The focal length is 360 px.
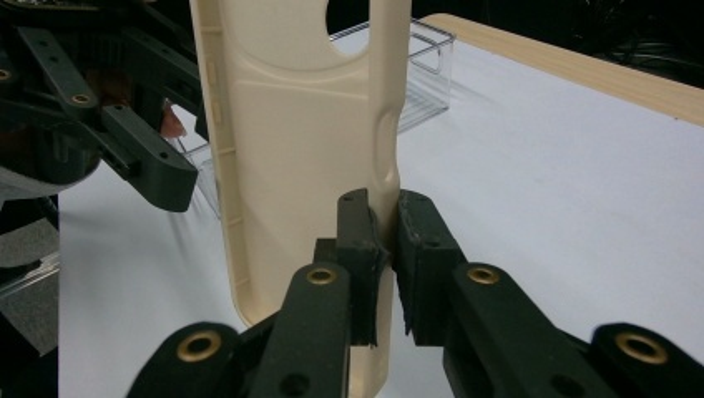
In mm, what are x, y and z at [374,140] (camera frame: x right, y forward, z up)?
(5, 80, 13)

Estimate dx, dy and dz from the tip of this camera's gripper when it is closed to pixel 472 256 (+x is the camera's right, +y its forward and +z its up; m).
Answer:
(0.072, 0.130, -0.032)

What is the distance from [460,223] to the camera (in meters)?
0.264

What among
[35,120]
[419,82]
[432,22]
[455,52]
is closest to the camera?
[35,120]

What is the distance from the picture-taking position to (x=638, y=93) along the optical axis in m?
0.369

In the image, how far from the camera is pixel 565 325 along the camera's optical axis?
202 millimetres

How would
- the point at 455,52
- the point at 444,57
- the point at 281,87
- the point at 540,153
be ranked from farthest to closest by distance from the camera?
the point at 455,52
the point at 444,57
the point at 540,153
the point at 281,87

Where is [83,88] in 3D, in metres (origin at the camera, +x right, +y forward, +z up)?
(-0.096, 0.129, 0.039)

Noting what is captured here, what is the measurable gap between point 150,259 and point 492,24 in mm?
1582

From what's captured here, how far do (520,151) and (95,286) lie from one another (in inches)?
14.09

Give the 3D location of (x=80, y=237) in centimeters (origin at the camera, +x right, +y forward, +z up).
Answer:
(-23.7, 31.4, -3.5)

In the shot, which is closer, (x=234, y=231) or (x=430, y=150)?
(x=234, y=231)

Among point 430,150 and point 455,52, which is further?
point 455,52

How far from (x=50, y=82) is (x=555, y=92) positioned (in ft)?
1.293

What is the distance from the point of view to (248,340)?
61 millimetres

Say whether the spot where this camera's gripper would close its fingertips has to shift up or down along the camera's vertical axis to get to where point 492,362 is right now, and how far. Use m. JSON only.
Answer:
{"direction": "down", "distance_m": 0.017}

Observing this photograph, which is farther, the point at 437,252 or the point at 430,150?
the point at 430,150

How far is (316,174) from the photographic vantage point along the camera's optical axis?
0.108m

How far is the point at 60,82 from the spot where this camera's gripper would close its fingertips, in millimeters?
121

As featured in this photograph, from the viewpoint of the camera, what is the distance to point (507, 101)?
0.360 m

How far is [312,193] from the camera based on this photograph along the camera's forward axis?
0.369ft

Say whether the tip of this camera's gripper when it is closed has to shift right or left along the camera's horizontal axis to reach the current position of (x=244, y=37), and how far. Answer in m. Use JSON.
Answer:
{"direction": "left", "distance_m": 0.040}

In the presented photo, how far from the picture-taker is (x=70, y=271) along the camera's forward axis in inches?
11.33

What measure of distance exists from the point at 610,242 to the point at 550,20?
1476 mm

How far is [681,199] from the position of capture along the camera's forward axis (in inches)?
9.77

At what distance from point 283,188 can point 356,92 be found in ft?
0.147

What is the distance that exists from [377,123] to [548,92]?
1.164 ft
